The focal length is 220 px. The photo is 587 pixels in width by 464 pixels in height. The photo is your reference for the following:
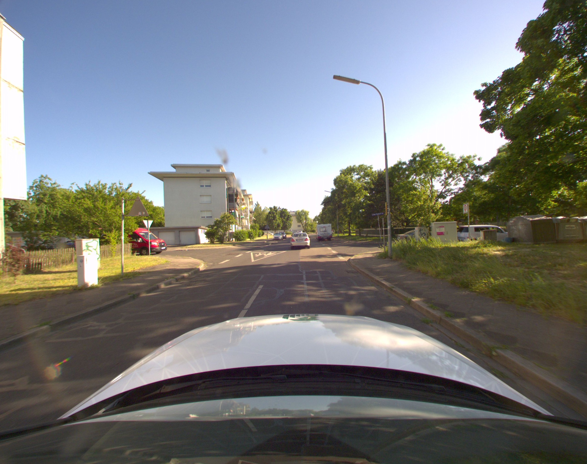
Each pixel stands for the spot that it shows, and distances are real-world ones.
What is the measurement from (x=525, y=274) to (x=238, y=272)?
8798 millimetres

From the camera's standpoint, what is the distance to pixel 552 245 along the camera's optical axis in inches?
460

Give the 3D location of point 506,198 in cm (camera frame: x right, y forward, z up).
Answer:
(2565, 2702, 387)

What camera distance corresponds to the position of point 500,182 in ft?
39.9

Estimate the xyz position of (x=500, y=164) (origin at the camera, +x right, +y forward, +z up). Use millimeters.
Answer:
(11314, 12275, 3641)

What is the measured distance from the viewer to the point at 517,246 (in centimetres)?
1134

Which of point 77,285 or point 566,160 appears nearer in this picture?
point 77,285

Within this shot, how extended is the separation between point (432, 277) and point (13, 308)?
34.4 feet

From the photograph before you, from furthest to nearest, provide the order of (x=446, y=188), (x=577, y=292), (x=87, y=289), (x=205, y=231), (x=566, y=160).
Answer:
(x=205, y=231)
(x=446, y=188)
(x=566, y=160)
(x=87, y=289)
(x=577, y=292)

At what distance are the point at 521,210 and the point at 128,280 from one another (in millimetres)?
42139

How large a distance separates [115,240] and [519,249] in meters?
21.0

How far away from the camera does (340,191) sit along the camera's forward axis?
34.8m

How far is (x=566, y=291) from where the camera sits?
4.08m

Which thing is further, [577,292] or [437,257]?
[437,257]

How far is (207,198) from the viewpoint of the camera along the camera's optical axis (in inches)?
1566

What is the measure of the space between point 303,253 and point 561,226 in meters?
15.3

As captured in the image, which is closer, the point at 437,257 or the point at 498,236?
the point at 437,257

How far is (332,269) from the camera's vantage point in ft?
29.8

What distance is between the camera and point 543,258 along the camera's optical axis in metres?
7.17

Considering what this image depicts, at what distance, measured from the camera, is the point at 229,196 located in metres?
40.9

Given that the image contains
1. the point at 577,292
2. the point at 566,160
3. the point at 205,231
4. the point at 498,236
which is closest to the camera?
the point at 577,292

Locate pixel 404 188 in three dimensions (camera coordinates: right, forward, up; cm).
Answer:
(1145, 2349, 449)

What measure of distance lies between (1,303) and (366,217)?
2871 cm
